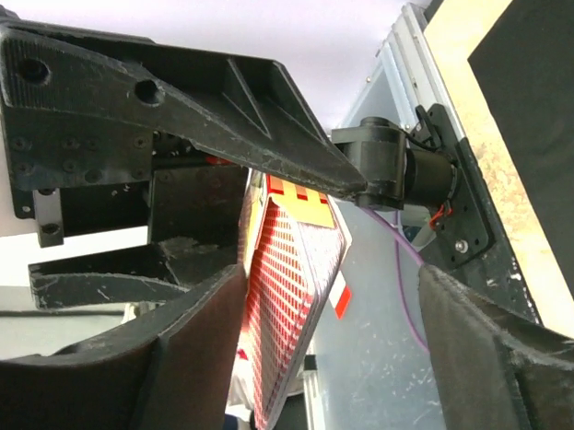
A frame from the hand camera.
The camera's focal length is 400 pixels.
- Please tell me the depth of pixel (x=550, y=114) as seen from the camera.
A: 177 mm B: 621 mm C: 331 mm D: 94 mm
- C
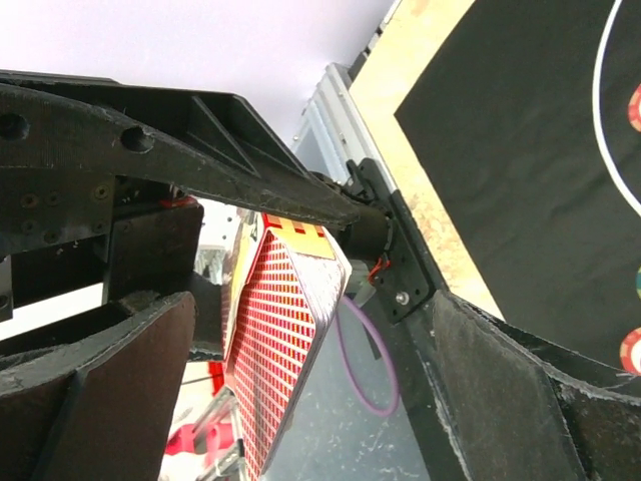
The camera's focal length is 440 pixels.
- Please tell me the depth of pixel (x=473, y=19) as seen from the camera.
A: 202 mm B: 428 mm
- B
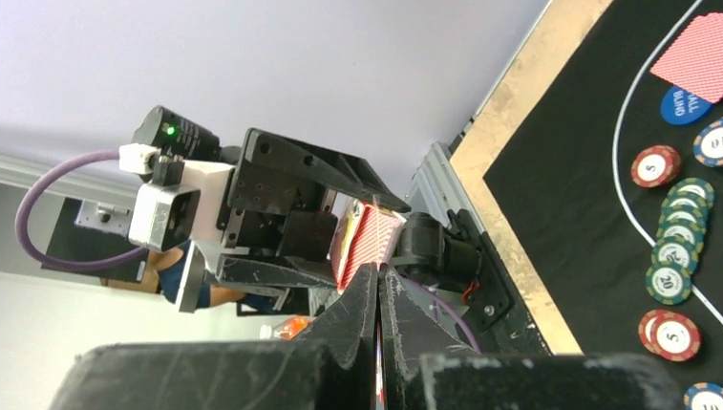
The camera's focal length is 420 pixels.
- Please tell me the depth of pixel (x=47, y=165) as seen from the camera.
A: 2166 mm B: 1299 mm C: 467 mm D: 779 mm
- D
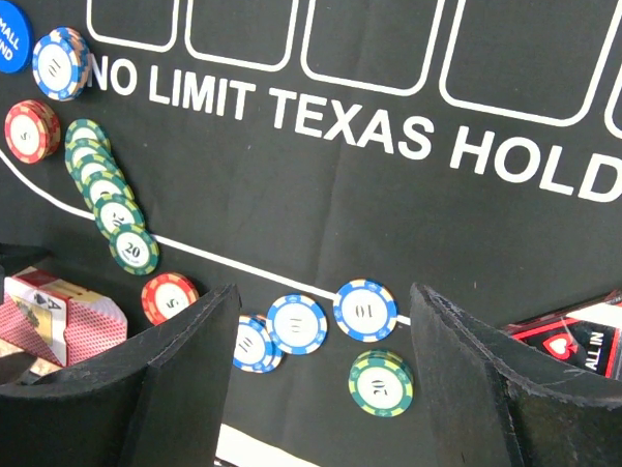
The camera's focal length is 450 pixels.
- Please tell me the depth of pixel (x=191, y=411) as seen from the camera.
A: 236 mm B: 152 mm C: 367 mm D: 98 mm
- D
